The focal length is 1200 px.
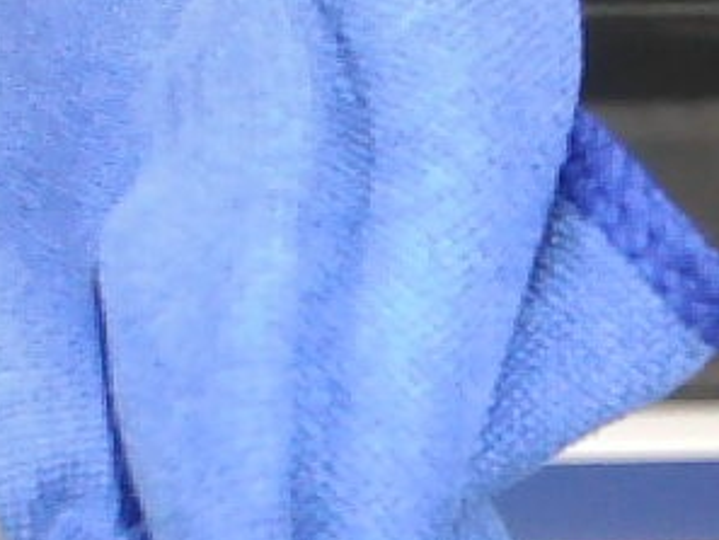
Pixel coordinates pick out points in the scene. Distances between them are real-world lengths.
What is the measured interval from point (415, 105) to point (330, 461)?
0.036m

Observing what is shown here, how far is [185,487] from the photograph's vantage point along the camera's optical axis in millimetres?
95

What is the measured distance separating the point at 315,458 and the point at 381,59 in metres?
0.040

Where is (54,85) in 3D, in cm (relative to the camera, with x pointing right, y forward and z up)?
(-3.3, 12.9, 2.0)

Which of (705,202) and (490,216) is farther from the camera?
(705,202)

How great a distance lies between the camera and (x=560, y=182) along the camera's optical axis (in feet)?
0.396

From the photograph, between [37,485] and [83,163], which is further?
[83,163]

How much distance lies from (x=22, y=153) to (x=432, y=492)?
55mm

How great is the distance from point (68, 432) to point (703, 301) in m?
0.060

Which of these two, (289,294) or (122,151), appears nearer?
(289,294)

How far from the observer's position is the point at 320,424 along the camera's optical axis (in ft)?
0.328

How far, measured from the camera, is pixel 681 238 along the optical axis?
118mm

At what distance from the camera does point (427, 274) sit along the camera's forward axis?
108 millimetres

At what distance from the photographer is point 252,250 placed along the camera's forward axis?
0.106 m

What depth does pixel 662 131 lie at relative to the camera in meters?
0.525

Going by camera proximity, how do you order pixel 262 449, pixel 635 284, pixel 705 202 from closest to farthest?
pixel 262 449 → pixel 635 284 → pixel 705 202

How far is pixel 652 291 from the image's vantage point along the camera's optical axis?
4.65 inches

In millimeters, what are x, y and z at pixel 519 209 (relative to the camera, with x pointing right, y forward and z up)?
(15, 115, 6)

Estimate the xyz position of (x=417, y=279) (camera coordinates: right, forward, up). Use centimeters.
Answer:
(0.5, 10.8, -0.1)

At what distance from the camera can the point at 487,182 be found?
0.113 meters

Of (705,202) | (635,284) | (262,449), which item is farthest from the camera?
(705,202)

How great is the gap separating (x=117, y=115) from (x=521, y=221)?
0.046 metres
